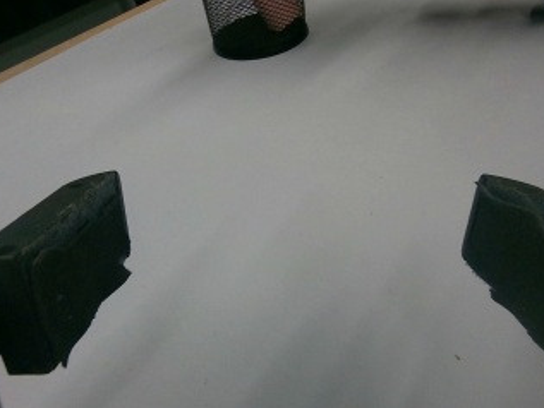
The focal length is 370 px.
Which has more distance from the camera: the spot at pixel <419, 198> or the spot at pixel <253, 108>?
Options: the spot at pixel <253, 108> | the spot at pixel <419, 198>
the spot at pixel <253, 108>
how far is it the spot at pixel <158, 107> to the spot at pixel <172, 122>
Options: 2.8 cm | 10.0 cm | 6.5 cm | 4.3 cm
2.8 cm
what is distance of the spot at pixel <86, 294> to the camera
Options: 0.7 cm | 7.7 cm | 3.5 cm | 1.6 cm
7.7 cm
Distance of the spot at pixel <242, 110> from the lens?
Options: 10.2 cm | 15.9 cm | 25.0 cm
25.0 cm
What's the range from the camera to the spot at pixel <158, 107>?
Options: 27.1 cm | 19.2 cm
27.1 cm
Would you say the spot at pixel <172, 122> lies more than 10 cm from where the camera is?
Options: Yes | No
Yes
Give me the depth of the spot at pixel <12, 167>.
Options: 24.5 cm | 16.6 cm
24.5 cm
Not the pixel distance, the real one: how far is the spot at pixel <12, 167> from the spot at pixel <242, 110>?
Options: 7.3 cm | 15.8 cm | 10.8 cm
15.8 cm
